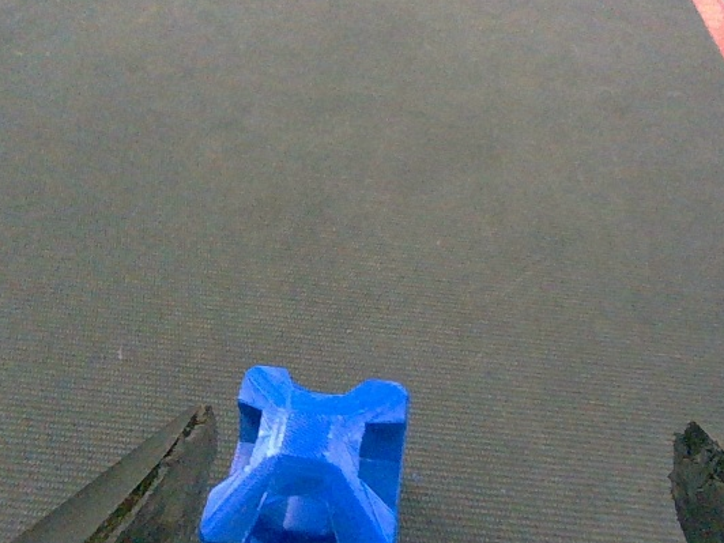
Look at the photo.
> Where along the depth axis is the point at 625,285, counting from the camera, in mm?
Estimated at 270 mm.
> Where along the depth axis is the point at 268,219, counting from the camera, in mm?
Estimated at 293 mm.
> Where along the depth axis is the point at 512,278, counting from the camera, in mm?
Estimated at 272 mm.
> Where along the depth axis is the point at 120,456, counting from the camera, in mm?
Estimated at 214 mm.
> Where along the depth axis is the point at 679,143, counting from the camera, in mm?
Estimated at 348 mm.
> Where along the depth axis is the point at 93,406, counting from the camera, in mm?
Estimated at 227 mm.
